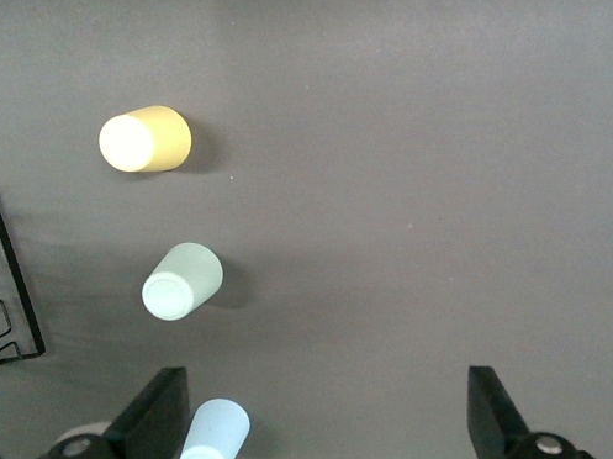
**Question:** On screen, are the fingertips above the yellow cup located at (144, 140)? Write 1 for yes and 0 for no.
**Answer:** 0

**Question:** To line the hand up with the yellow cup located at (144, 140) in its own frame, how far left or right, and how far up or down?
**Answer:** Left 19.3 centimeters, up 9.8 centimeters

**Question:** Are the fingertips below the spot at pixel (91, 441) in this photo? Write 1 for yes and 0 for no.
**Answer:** 0

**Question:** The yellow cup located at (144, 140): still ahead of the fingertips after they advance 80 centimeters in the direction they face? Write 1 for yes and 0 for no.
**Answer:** 0

